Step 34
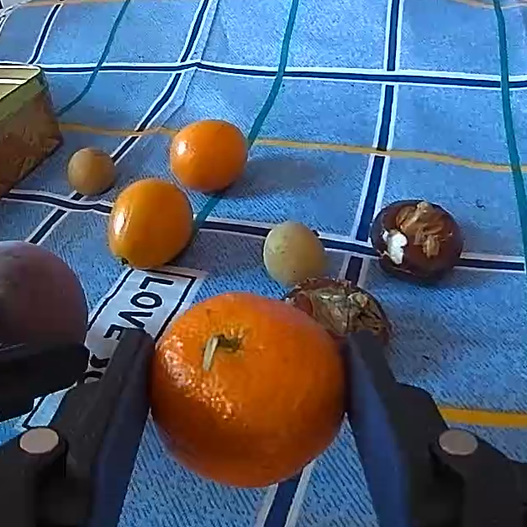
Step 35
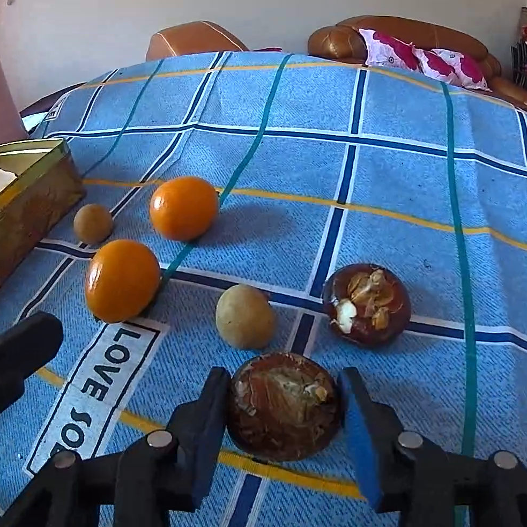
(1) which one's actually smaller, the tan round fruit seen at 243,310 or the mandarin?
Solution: the tan round fruit
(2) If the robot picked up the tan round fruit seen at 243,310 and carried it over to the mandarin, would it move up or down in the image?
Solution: up
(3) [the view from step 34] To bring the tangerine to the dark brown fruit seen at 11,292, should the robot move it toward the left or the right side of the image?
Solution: left
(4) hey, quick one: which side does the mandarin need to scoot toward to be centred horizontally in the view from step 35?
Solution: right
